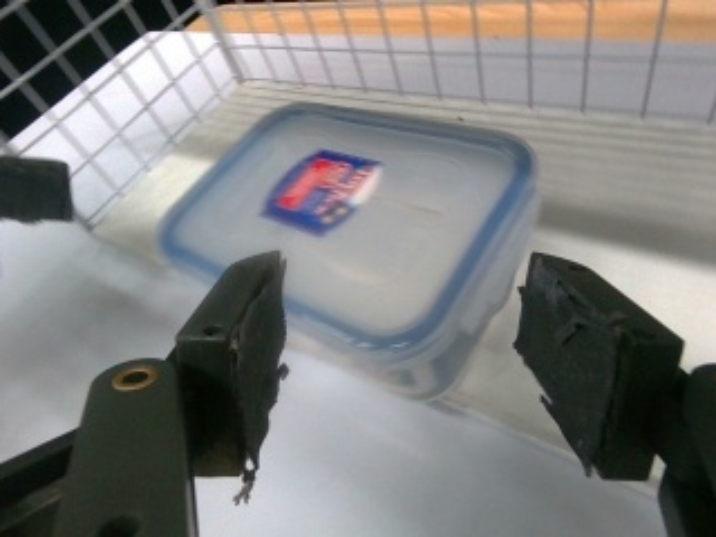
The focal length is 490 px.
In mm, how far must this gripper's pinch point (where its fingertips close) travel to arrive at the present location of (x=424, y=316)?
18

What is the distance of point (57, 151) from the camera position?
15.97 inches

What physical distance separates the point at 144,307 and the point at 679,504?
0.250m

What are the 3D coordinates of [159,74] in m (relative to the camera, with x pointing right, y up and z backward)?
(-0.179, 0.175, -0.436)

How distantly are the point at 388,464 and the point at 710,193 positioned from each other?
0.516ft

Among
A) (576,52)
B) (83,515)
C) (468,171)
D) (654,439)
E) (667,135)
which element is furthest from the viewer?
(576,52)

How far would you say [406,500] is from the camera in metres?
0.162

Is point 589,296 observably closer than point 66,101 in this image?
Yes

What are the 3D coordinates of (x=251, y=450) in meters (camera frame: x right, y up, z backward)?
(-0.017, -0.029, -0.076)

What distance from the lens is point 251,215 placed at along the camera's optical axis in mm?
172

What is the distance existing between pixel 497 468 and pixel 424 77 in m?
0.218

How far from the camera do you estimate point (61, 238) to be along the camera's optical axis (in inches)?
12.67

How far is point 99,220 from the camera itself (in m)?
0.306

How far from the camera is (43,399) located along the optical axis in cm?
23.7

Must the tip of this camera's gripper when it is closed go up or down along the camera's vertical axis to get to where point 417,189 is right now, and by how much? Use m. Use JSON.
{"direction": "up", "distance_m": 0.032}

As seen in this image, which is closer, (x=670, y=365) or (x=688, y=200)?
(x=670, y=365)

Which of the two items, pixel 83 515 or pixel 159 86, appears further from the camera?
pixel 159 86

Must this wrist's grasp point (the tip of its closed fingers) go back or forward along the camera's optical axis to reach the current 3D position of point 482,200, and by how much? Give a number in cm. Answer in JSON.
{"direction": "forward", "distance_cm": 3.3}

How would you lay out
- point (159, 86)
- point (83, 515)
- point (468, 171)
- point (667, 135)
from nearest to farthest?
point (83, 515) < point (468, 171) < point (667, 135) < point (159, 86)

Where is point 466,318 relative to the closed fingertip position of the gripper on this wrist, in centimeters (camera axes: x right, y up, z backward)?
(2.1, -0.7, -1.8)

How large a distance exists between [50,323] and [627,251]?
290 millimetres

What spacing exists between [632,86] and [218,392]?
245 mm

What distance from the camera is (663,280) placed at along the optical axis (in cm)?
16.7

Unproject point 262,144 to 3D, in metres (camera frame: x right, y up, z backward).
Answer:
(-0.039, 0.051, -0.200)

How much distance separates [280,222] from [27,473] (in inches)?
4.38

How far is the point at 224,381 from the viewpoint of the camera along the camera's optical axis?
71 mm

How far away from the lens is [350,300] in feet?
0.442
